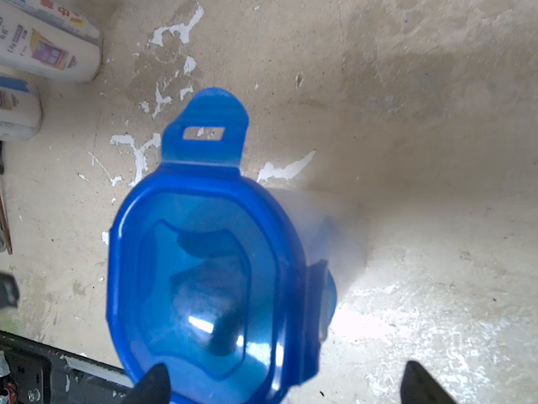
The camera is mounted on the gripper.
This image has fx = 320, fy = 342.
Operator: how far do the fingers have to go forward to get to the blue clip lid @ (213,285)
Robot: 1.8 centimeters
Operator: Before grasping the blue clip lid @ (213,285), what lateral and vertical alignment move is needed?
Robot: left 2.3 centimeters, then up 1.8 centimeters
